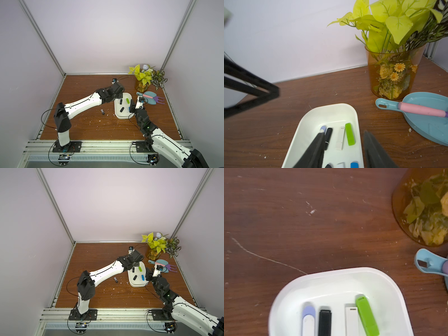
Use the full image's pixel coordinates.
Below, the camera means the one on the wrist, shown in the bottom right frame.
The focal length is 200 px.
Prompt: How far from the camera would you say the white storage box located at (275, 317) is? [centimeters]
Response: 21.1 cm, roughly.

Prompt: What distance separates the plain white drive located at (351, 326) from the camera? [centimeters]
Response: Somewhere near 28.3 cm.

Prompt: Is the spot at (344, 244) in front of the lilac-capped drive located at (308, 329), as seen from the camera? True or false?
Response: false

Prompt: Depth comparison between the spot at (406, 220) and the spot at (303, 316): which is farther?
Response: My answer is the spot at (406, 220).

